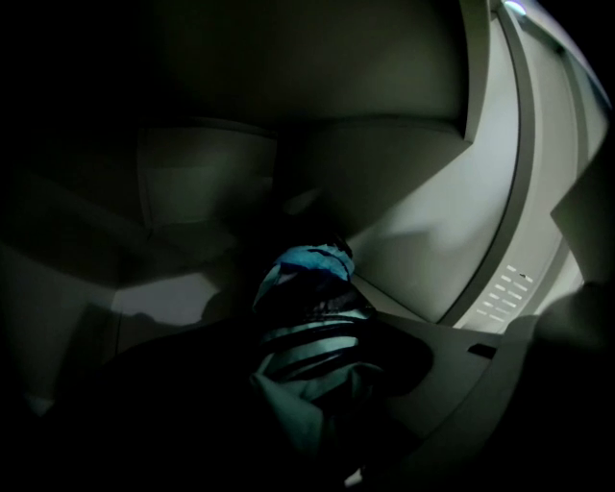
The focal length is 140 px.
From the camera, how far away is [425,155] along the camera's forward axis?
10.7 centimetres

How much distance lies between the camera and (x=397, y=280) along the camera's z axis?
15.4 cm

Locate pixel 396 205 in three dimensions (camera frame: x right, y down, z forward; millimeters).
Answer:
(95, -42, 139)

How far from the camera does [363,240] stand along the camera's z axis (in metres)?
0.181

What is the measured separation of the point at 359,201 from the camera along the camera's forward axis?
175 millimetres

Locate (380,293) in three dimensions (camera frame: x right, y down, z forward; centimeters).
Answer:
(9.2, 6.3, 16.8)

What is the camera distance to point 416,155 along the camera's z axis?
11.3 cm

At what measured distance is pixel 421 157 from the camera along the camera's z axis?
0.110 m

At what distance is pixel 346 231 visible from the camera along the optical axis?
0.198 metres

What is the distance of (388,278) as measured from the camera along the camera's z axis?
162 mm

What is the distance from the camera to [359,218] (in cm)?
17.9
